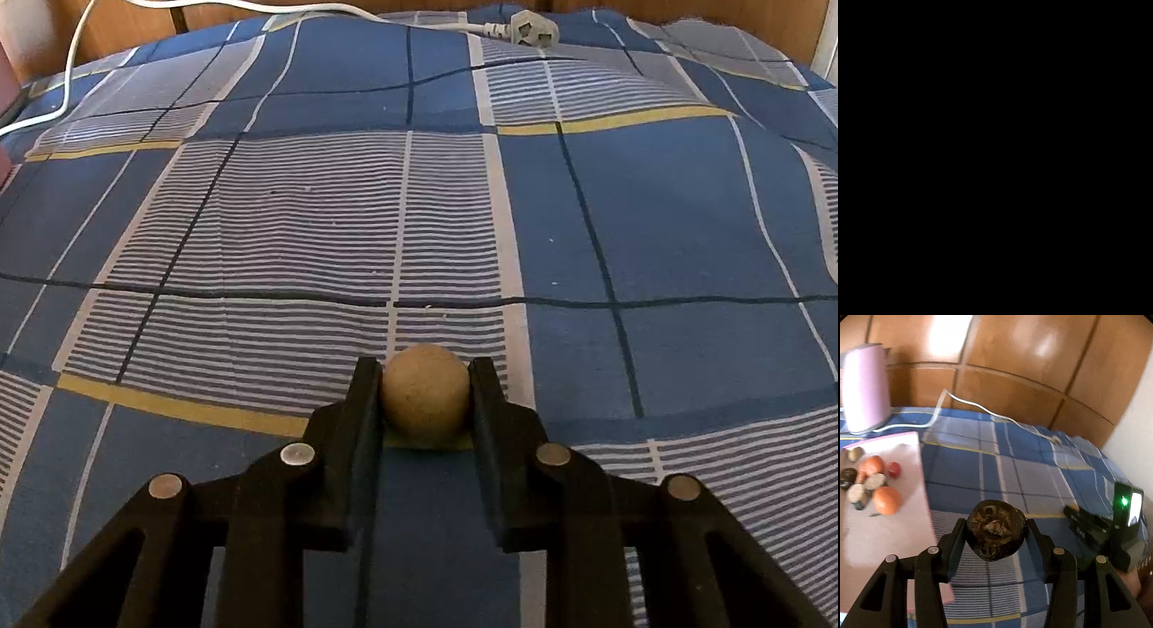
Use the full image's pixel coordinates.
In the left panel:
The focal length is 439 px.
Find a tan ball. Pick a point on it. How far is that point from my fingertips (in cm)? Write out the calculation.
Where the fingertips would meet: pixel (428, 374), depth: about 12.9 cm
Tan ball: pixel (424, 397), depth: about 10.3 cm
Ahead = object depth - fingertip depth = 10.3 - 12.9 = -2.6 cm
Right of the fingertips: about -0.1 cm
Down from the fingertips: about -0.2 cm
Total distance = sqrt(ahead^2 + right^2 + down^2) = sqrt((-2.6)^2 + (-0.1)^2 + (-0.2)^2) = 2.6 cm
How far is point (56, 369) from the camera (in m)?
0.121
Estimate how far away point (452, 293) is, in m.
0.147
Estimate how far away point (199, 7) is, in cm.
36.4
